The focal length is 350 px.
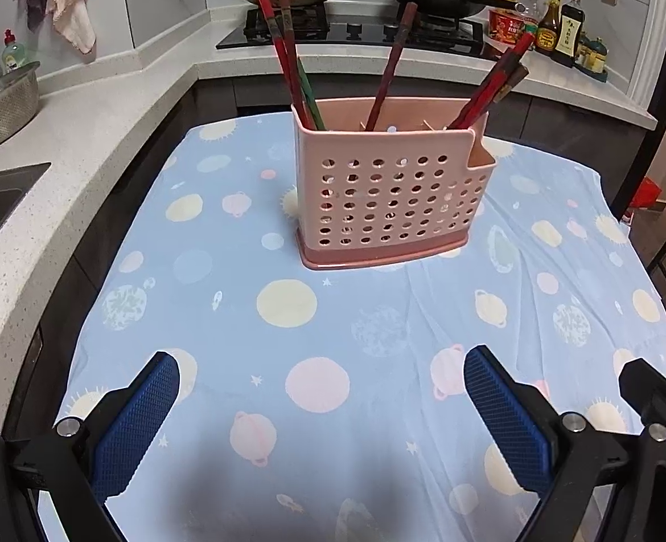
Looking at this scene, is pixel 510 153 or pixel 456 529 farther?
pixel 510 153

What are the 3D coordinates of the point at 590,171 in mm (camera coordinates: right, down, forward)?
(466, -168, 488)

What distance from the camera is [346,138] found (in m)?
0.232

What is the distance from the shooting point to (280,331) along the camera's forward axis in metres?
0.293

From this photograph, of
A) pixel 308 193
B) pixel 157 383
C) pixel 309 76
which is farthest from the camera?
pixel 309 76

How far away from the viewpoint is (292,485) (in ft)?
0.699

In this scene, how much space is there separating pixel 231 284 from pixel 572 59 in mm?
1255

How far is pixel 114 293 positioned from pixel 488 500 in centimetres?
38.0

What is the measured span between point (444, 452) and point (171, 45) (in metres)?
1.008

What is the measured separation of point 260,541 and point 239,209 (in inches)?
13.02

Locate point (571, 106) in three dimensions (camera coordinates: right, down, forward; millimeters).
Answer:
(633, -413, 687)

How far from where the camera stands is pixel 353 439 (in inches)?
9.33

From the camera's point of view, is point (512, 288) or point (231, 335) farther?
point (512, 288)

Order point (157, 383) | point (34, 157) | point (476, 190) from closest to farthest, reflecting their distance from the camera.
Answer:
point (157, 383) < point (476, 190) < point (34, 157)

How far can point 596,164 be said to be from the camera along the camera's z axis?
0.824 meters

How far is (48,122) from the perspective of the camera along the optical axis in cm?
46.4

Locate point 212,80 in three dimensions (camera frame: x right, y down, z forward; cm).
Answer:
(-26.1, -41.2, 65.1)

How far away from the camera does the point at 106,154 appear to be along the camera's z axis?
1.203 feet

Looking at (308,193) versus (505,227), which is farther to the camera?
(505,227)

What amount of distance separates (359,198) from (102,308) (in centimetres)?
26.8

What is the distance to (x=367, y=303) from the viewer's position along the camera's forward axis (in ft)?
1.035

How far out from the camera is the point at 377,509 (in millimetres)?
203

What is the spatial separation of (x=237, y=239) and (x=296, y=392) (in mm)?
175
